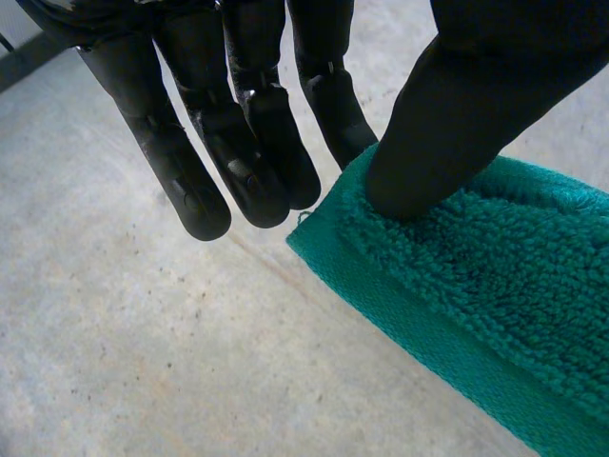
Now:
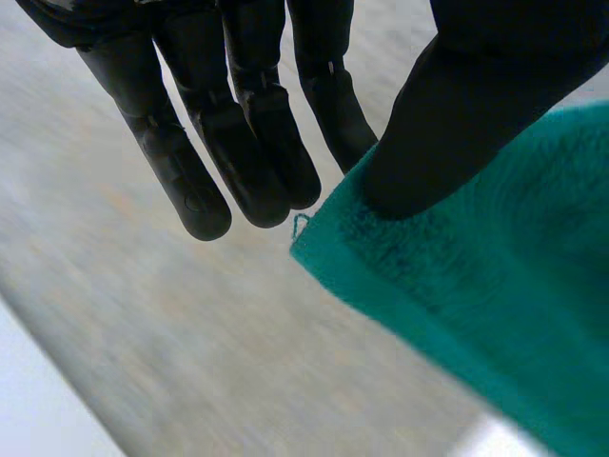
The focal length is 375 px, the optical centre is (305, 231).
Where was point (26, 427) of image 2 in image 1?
out of view
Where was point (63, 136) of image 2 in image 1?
[142, 394]
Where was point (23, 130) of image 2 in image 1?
[107, 390]
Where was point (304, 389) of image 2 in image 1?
out of view
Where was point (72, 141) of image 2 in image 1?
[151, 399]
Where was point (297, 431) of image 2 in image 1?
out of view
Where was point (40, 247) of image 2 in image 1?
out of view
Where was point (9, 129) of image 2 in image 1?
[95, 389]
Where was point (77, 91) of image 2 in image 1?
[155, 349]
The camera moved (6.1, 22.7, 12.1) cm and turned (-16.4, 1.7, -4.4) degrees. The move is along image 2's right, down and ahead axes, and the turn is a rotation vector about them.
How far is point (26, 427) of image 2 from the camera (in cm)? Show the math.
In image 1: out of view, so can't triangulate
Estimated depth: about 46.0 cm
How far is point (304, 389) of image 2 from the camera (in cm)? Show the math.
In image 1: out of view, so can't triangulate
Estimated depth: about 50.4 cm
